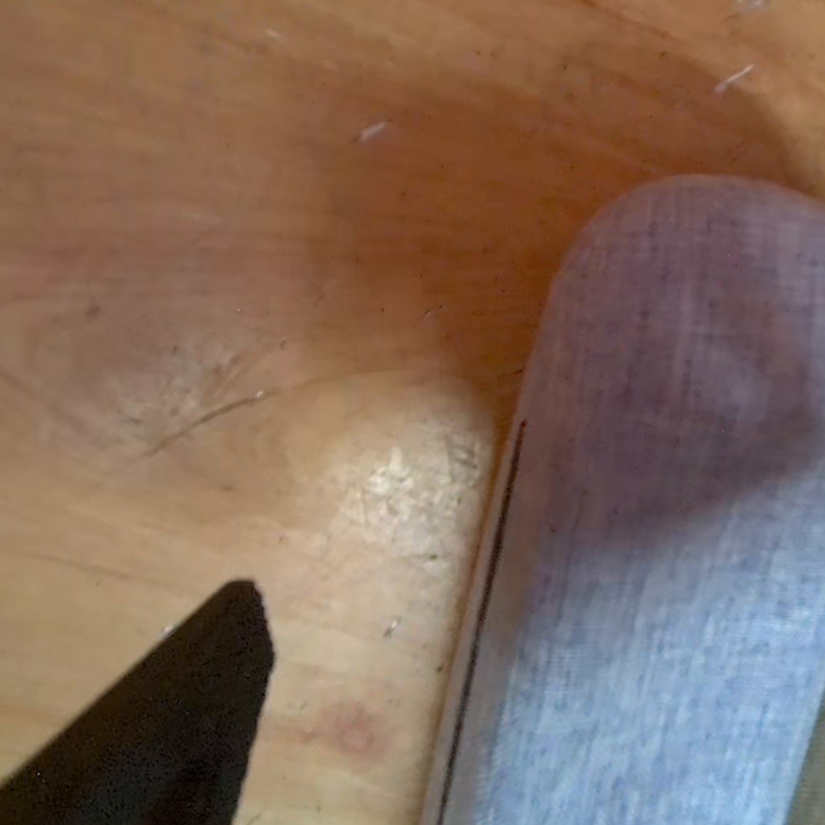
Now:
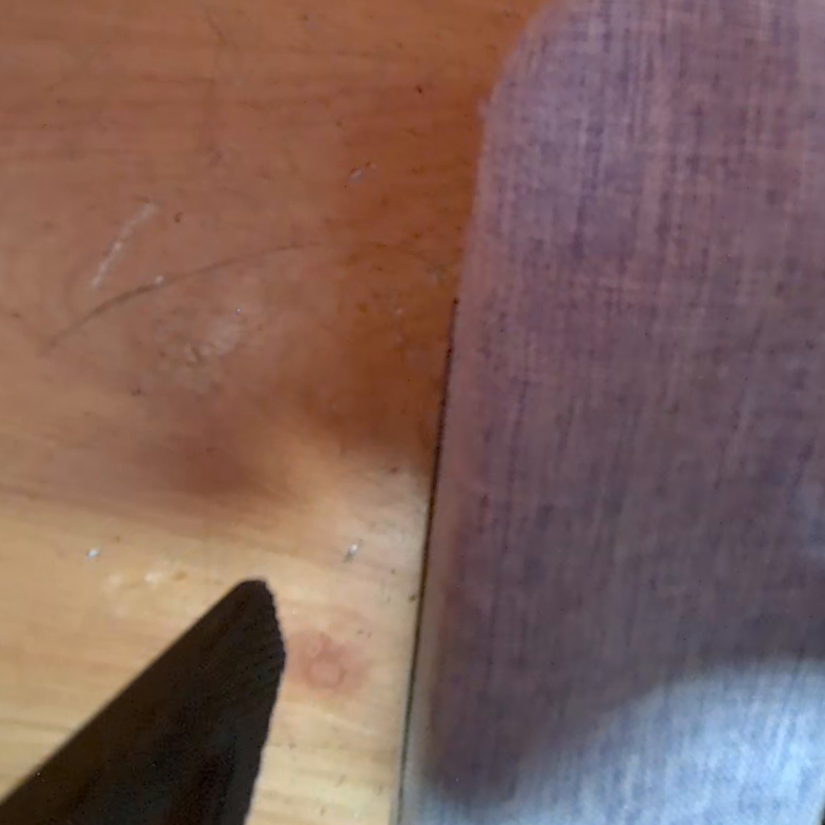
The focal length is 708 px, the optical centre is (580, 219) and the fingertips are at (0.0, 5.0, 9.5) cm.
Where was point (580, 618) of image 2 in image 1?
[607, 673]
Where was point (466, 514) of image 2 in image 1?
[531, 589]
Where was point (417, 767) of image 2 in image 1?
[467, 805]
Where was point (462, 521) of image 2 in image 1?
[528, 595]
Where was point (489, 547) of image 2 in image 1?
[547, 614]
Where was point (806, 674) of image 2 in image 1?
[768, 726]
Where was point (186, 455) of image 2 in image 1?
[261, 543]
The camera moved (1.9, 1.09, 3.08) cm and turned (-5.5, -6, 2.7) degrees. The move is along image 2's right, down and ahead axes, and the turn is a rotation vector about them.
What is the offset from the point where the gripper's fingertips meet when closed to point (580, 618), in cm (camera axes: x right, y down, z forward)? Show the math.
Match in image 1: (607, 673)
Lens distortion: small
Without the rotation = (607, 673) rotated by (5.5, 6, -2.7) degrees = (697, 583)
Parallax in x = 697 - 580 = 117 px
Pixels from centre = 697 - 580 = 117 px
Depth = (focal length * move right - pixels from centre * move ahead) / parallax = (708 * 1.9 - 117 * 3.08) / 117 = (1345.2 - 360.36) / 117 = 984.84 / 117 = 8.4 cm
Right of the camera ≈ 0.0 cm
Down from the camera ≈ 4.5 cm
Offset = (right, down, depth) - fingertips = (0.0, 4.5, 8.4) - (0.0, 5.0, 9.5) = (0.0, -0.5, -1.1) cm
Between the fingers? yes
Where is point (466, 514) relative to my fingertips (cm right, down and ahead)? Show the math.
Match in image 1: (531, 589)
Lens distortion: small
Without the rotation = (531, 589) rotated by (5.5, 6, -2.7) degrees = (621, 506)
Parallax in x = 621 - 466 = 155 px
Pixels from centre = 621 - 580 = 41 px
Depth = (focal length * move right - pixels from centre * move ahead) / parallax = (708 * 1.9 - 41 * 3.08) / 155 = (1345.2 - 126.28) / 155 = 1218.92 / 155 = 7.9 cm
Right of the camera ≈ -1.3 cm
Down from the camera ≈ 3.1 cm
Offset = (right, down, depth) - fingertips = (-1.3, 3.1, 7.9) - (0.0, 5.0, 9.5) = (-1.3, -1.9, -1.6) cm
Between the fingers? no
